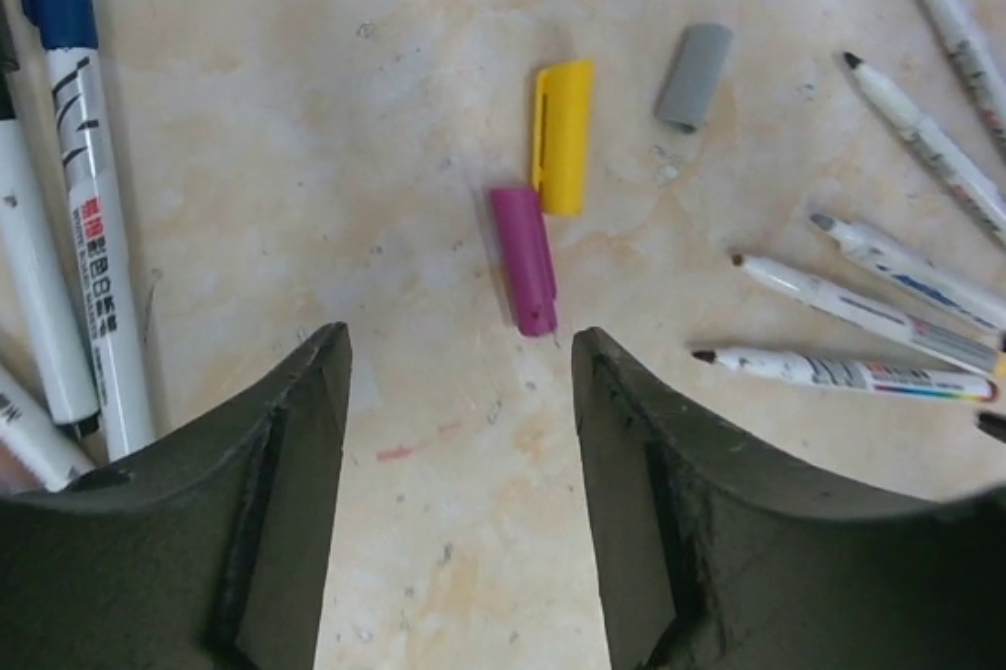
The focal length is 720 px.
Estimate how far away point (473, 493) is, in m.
0.203
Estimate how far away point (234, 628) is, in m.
0.075
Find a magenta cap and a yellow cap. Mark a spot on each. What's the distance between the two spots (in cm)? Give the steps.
Magenta cap: at (513, 203), depth ≈ 18.5 cm
Yellow cap: at (563, 84), depth ≈ 18.7 cm
Gap across the image ≈ 3.4 cm
Depth gap = 18.7 − 18.5 = 0.2 cm
Straight-line distance = √(gap across the image² + depth gap²) = √(3.4² + 0.2²) = 3.4 cm
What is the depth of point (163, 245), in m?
0.168
